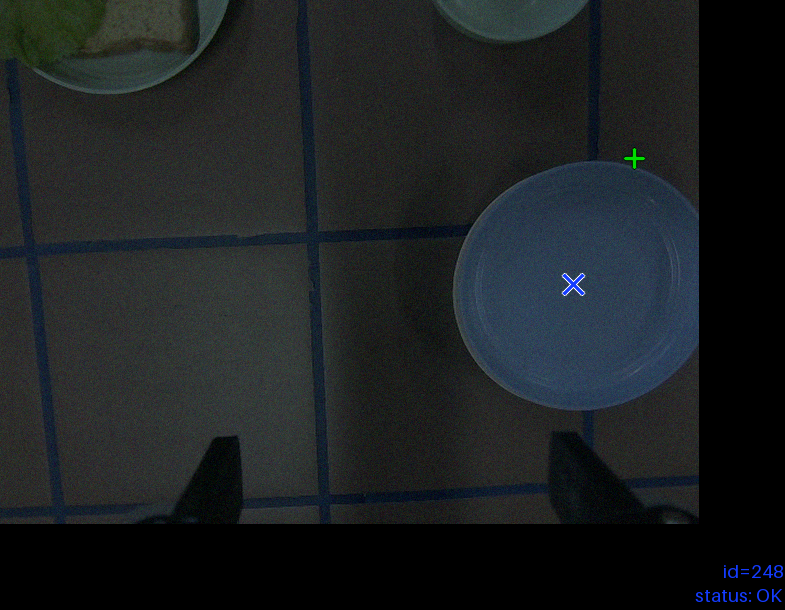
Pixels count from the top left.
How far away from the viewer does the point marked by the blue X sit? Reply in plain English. Approximately 43.9 centimeters.
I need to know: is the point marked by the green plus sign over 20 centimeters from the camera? Yes
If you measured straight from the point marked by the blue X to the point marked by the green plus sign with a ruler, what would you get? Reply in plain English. It comes to 12.0 centimeters.
